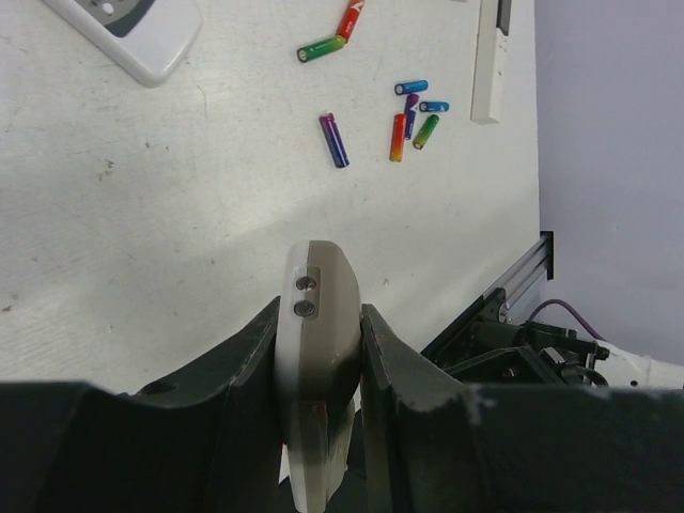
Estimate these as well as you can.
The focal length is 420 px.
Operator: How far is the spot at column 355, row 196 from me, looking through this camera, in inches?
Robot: 14.3
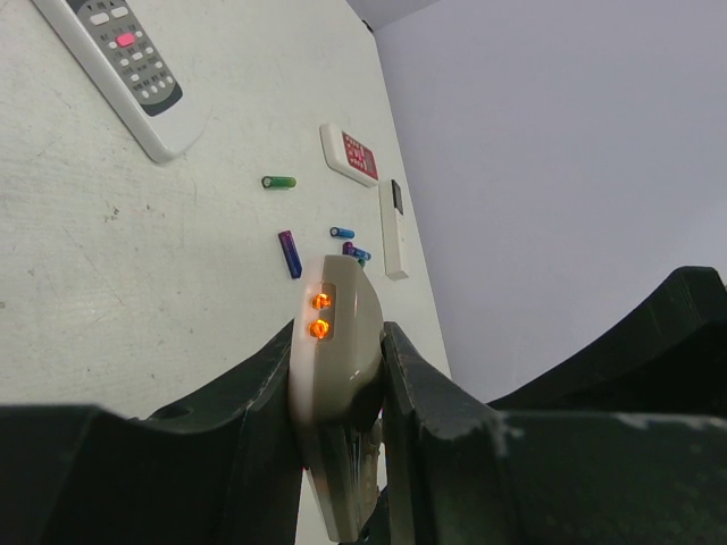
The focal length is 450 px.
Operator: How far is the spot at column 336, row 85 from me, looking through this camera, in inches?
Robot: 23.9
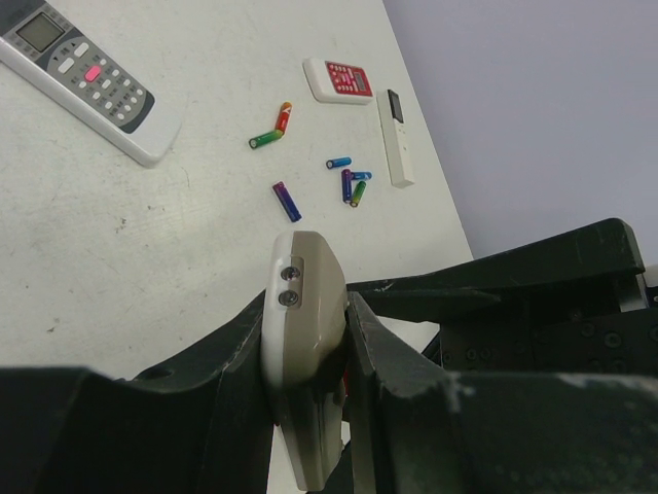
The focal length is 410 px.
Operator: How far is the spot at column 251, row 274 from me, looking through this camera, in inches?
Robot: 14.2
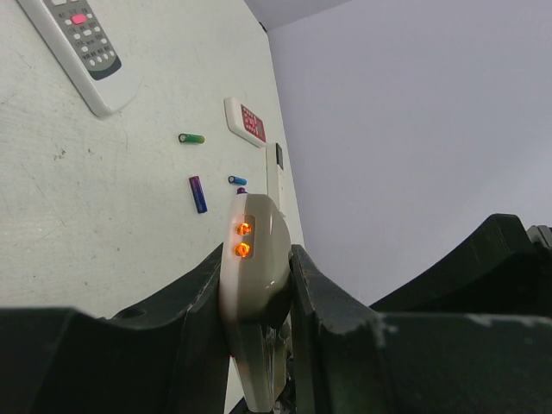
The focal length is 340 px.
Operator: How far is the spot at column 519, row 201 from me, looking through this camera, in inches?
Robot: 27.3
